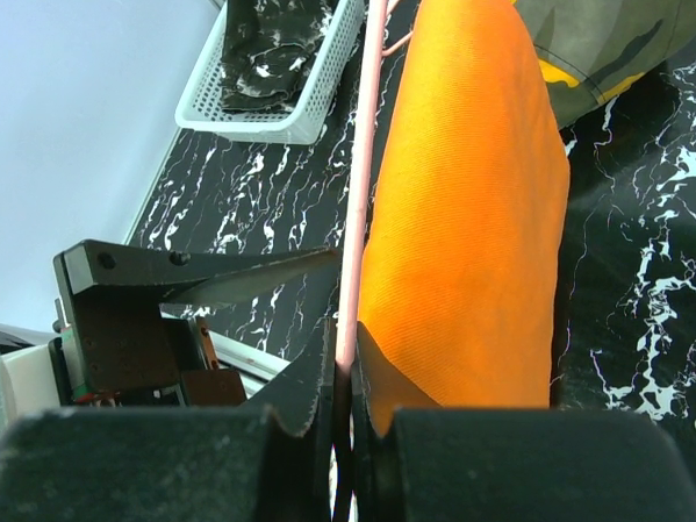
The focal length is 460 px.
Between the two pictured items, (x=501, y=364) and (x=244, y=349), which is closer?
(x=501, y=364)

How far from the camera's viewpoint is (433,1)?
0.818 ft

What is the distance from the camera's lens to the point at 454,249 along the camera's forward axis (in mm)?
196

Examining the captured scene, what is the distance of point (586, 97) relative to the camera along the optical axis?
0.473 m

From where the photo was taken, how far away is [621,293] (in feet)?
1.568

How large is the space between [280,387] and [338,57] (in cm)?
71.2

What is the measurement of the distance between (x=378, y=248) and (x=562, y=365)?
0.376 m

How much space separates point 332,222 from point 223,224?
0.212 m

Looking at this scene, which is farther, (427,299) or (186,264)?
(186,264)

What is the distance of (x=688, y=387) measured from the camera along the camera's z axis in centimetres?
42.6

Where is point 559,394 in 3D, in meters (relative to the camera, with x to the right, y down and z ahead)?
(0.221, 0.140, 0.470)

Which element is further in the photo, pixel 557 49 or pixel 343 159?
pixel 343 159

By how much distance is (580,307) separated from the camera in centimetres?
49.1

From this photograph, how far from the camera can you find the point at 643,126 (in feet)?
1.731

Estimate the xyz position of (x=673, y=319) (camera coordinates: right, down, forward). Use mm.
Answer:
(326, 58, 450)

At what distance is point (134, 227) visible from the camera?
876 mm

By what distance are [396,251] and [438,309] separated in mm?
29

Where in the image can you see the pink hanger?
(363,158)
